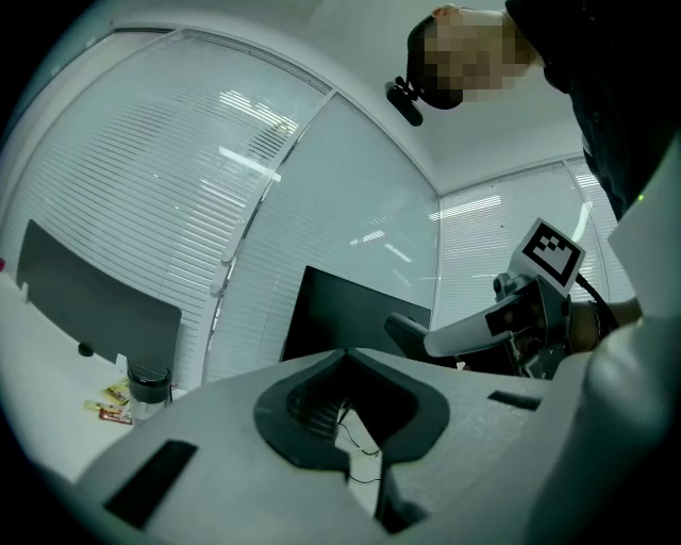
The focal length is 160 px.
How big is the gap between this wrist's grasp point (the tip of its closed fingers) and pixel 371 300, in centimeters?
42.2

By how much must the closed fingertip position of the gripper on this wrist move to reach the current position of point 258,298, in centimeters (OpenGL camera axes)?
(-27.9, -3.7, -37.3)

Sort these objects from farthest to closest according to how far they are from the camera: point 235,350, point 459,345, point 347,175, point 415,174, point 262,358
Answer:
point 415,174, point 347,175, point 262,358, point 235,350, point 459,345

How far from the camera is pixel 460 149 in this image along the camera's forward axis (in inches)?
47.82

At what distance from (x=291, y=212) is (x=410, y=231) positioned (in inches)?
29.82

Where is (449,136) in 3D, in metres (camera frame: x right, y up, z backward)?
(1.266, 1.580, -1.343)

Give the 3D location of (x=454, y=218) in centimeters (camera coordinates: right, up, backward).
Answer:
(95.0, 44.0, -115.4)

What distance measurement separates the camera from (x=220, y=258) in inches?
16.26

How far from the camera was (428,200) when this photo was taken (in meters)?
1.194

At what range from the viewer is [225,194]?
0.428 meters

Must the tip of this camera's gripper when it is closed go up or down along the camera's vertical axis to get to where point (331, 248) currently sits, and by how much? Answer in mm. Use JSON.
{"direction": "up", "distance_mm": 145}

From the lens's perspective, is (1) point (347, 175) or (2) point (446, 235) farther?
(2) point (446, 235)

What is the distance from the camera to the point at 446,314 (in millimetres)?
1009

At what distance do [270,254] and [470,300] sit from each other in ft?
3.927

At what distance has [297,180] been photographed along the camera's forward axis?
1.922ft

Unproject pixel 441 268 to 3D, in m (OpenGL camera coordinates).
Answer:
(0.780, 0.017, -1.147)

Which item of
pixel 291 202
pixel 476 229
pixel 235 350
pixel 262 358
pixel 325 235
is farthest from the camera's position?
pixel 476 229

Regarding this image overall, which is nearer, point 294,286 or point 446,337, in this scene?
point 446,337

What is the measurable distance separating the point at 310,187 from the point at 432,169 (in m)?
1.410

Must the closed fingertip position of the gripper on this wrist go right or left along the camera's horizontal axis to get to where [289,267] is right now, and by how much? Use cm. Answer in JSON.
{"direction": "left", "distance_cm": 19.1}

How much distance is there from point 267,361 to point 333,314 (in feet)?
0.968

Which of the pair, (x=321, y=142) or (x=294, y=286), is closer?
(x=294, y=286)

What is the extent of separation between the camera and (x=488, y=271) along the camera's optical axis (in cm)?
84.8

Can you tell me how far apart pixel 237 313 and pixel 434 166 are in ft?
6.624

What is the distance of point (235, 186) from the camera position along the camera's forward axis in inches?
17.60

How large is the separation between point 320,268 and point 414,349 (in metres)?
0.500

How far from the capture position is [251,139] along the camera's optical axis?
47.1cm
